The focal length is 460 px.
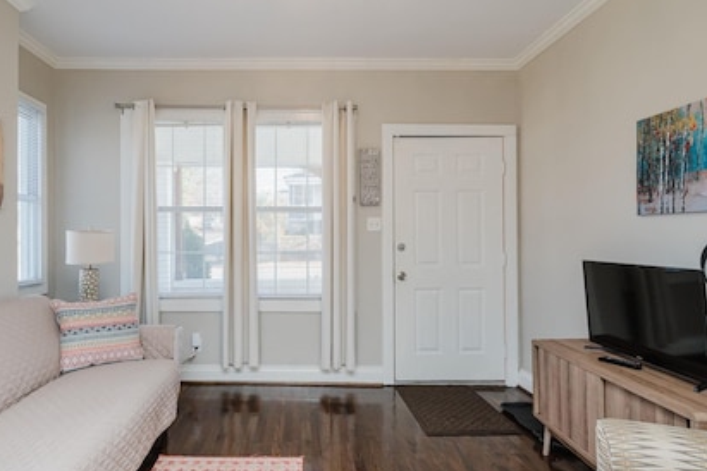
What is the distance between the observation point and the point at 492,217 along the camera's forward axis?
395cm

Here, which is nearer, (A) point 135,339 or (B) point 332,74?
(A) point 135,339

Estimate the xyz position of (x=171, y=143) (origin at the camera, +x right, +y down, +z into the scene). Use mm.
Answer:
(-1510, -744, 3714)

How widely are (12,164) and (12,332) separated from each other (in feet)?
3.80

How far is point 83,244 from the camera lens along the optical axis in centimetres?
290

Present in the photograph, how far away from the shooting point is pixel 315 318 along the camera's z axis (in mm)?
3788

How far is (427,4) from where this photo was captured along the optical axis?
3007mm

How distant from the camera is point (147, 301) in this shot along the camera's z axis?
3537 millimetres

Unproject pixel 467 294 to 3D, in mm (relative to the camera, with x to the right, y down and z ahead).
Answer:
(918, 509, 3912)

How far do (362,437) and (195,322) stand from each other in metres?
1.73

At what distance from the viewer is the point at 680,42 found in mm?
2405

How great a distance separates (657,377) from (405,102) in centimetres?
266

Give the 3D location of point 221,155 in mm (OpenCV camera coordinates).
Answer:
(-1103, -644, 3751)

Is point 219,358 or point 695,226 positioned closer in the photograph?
point 695,226

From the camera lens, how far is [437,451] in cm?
263

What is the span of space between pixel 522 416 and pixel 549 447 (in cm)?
52

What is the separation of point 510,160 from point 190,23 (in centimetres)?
264

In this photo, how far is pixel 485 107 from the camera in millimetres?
4004

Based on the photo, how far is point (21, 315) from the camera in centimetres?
221

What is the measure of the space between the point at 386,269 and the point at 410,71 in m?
1.62

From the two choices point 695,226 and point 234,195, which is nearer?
point 695,226
